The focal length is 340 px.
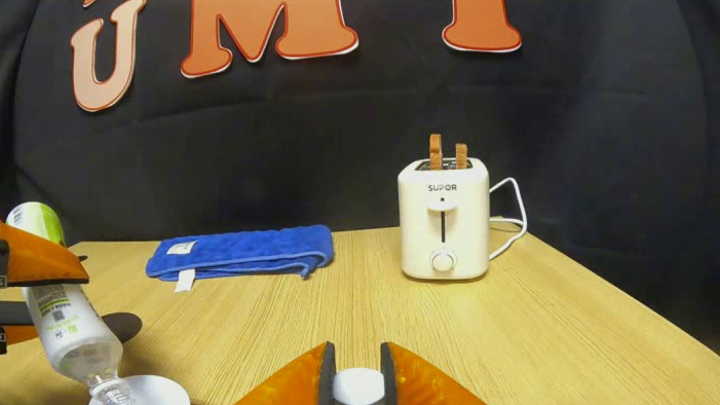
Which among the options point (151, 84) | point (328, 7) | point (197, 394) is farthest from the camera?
point (151, 84)

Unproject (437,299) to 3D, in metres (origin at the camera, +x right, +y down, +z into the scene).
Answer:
(0.102, 0.145, 0.410)

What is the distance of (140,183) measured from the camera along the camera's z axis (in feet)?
2.285

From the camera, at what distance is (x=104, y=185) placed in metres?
0.701

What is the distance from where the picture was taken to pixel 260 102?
636 mm

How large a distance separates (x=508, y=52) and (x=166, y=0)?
803 mm

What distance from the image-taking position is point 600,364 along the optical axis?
0.701 feet

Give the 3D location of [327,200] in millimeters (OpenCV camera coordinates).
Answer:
(-69, -4, 697)

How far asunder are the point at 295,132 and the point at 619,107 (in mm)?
683

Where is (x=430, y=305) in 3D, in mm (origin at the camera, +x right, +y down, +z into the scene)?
(91, 149, 396)

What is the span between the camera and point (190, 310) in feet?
1.356

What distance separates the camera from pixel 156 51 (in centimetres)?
60.1

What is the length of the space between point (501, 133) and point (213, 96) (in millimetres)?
614

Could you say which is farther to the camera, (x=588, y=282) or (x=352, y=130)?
(x=352, y=130)

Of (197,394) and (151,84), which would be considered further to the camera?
(151,84)

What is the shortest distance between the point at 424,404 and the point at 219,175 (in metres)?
0.696

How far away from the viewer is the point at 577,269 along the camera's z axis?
40.7 centimetres

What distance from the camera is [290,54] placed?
604mm

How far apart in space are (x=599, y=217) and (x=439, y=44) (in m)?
0.527

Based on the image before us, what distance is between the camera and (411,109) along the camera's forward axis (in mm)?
623

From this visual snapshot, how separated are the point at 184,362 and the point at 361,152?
1.721ft

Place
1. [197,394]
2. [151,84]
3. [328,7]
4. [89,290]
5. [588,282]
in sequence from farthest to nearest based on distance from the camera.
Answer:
[151,84]
[328,7]
[89,290]
[588,282]
[197,394]

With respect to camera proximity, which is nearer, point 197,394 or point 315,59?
point 197,394
